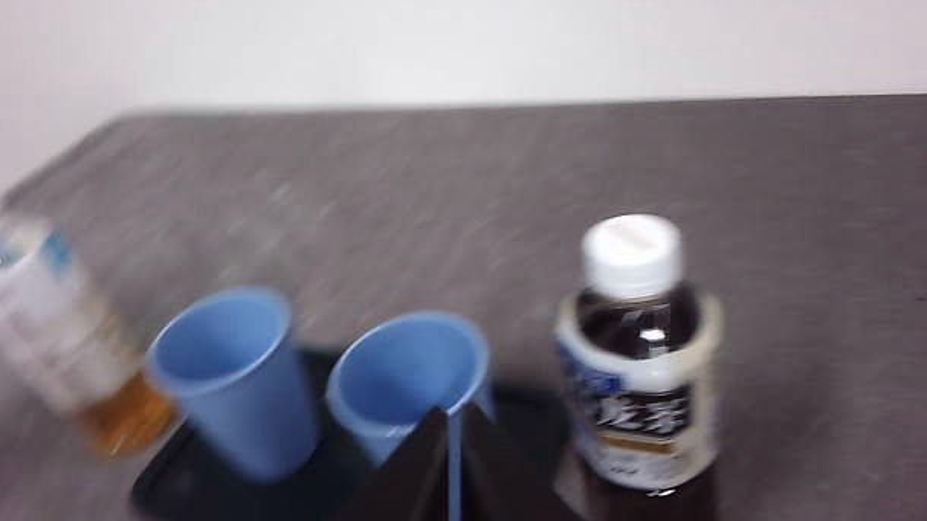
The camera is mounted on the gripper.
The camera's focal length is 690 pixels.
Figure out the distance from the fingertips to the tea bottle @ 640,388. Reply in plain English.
Straight-line range from the fingertips to the tea bottle @ 640,388: 13.6 cm.
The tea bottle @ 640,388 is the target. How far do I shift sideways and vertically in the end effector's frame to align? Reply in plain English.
To center the tea bottle @ 640,388 on the tool axis, the gripper moves 6.6 cm to the right and 5.6 cm down.
